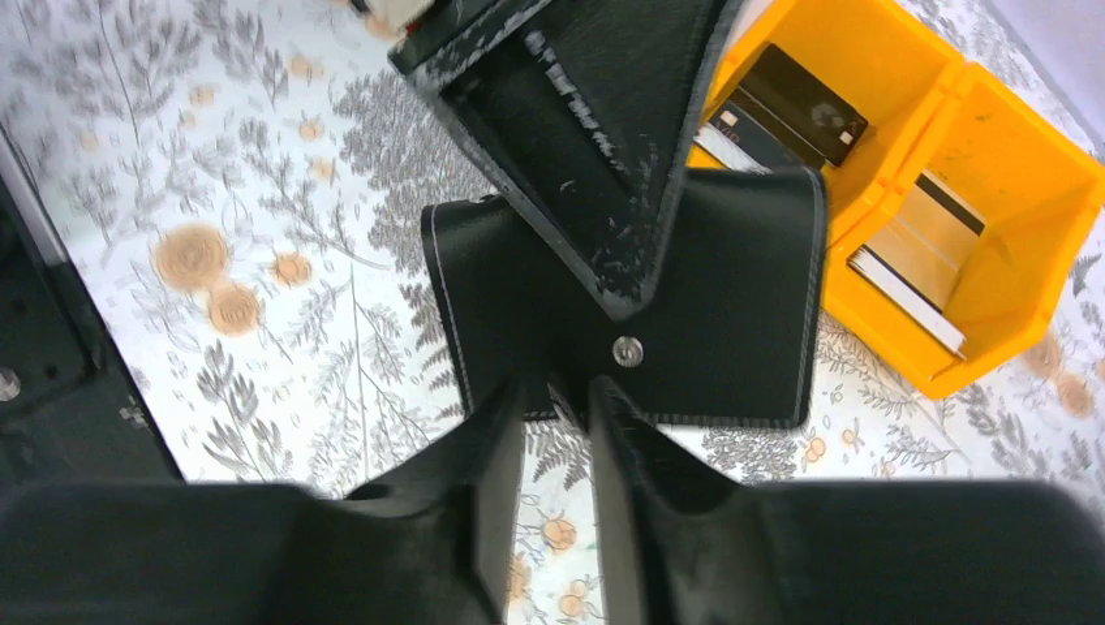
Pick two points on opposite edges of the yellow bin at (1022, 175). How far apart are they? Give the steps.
Real size ≈ 18.4 cm
Edge pixels: (886, 358), (1057, 131)
Apparent size = √((1057 - 886)² + (358 - 131)²) = 284 px
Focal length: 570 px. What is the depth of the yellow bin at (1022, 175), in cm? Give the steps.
Distance = focal length × real size / apparent size = 570 × 18.4 / 284 = 36.9 cm
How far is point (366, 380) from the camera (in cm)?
32.6
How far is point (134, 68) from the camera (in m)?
0.347
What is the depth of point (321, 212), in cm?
34.5
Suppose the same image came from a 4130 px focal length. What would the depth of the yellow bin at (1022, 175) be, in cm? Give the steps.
Distance = focal length × real size / apparent size = 4130 × 18.4 / 284 = 267.6 cm
